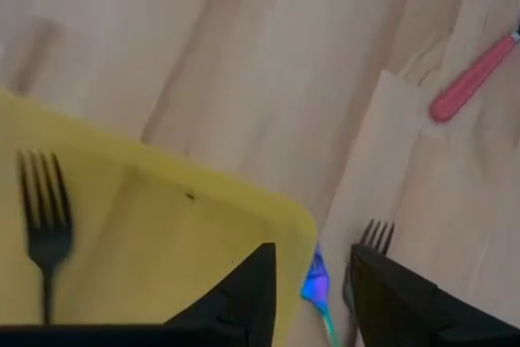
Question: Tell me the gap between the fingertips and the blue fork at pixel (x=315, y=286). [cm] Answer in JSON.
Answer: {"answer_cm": 15.2}

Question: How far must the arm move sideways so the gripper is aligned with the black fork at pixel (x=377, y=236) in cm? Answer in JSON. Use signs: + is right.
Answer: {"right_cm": 5.7}

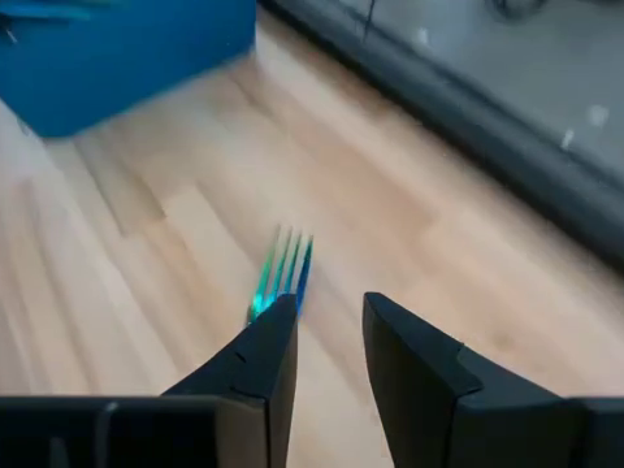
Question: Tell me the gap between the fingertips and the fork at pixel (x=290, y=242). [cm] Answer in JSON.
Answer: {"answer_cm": 11.4}

